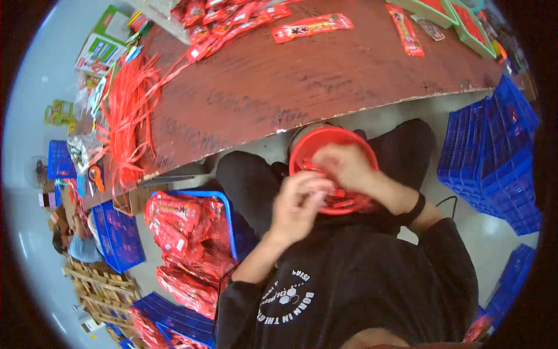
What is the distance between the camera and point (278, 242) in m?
0.266

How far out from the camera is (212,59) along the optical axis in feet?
1.480

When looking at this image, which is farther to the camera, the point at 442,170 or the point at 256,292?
the point at 442,170

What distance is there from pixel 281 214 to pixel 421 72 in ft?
1.682

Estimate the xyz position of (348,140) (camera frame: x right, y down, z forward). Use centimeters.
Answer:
(20.0, -7.4, 45.5)

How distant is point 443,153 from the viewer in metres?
0.581

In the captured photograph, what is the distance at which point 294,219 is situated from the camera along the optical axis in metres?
0.249

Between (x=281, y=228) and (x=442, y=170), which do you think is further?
(x=442, y=170)

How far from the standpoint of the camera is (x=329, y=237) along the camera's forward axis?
0.978ft

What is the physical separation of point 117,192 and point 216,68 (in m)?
0.789

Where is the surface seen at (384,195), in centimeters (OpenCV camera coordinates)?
(19.4, 4.9, 27.1)

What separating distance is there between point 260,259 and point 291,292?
91 millimetres

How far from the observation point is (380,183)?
0.273m

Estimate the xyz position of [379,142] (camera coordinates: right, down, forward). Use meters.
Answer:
(0.405, -0.094, 0.599)

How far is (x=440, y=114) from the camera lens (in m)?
0.581

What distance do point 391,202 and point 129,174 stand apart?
0.772 meters

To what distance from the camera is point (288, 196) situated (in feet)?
0.808

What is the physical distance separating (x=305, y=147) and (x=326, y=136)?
68 millimetres

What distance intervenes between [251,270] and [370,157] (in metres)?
0.394

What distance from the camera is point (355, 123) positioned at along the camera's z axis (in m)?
0.706
